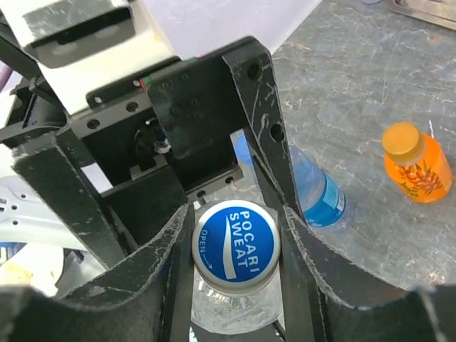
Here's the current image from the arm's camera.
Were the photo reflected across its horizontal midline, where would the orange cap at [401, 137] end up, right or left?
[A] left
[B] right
B
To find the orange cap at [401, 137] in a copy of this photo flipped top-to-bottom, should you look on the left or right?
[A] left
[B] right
B
